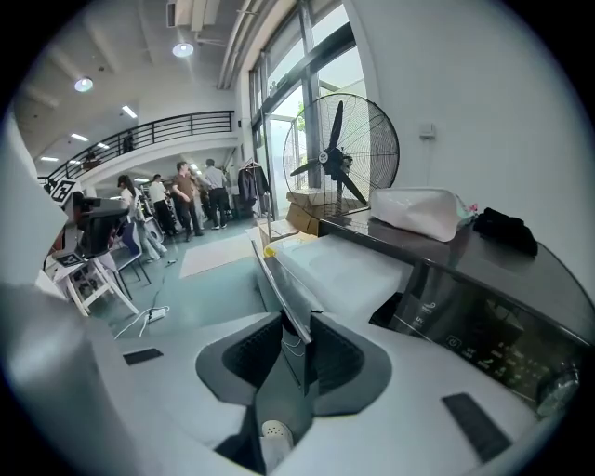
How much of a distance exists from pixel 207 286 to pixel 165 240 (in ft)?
9.924

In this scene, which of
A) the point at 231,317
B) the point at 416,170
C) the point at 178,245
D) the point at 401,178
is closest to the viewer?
the point at 416,170

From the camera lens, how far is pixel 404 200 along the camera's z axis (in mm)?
197

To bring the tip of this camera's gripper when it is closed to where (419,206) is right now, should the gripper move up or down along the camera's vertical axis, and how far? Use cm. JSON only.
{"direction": "up", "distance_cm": 10.7}

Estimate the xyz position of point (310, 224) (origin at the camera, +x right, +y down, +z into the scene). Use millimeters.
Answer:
(136, -161, 1344)

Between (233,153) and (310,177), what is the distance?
4.266m

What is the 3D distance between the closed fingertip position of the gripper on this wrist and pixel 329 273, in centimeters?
7.6

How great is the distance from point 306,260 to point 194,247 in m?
2.986

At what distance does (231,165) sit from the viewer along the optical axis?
4.508 metres

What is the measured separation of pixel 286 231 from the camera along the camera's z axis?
1.341 m

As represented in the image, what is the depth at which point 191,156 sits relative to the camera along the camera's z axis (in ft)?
12.232

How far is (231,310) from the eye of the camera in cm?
109.0

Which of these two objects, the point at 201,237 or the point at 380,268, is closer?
the point at 380,268

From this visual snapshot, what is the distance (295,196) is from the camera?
4.895 ft

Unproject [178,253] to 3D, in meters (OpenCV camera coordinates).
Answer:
(-2.264, 0.231, 2.211)

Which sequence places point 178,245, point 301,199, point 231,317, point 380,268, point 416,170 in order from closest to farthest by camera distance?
point 380,268
point 416,170
point 231,317
point 301,199
point 178,245

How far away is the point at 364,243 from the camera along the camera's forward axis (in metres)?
0.222

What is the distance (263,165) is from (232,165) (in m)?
2.029

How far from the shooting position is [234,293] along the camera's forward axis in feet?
4.217

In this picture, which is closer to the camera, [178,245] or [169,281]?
[169,281]

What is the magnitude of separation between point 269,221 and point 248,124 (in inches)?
161.48

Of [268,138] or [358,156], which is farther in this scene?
[268,138]

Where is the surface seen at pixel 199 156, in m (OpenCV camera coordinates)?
(-3.377, -2.937, 3.870)

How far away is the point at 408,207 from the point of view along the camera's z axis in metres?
0.193

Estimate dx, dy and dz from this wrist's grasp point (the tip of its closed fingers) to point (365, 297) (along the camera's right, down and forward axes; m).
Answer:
(0.082, 0.008, 0.031)

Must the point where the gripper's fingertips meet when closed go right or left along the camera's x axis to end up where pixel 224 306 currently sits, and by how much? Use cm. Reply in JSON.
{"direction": "left", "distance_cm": 64.8}

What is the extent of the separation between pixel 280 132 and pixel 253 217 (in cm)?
247.7
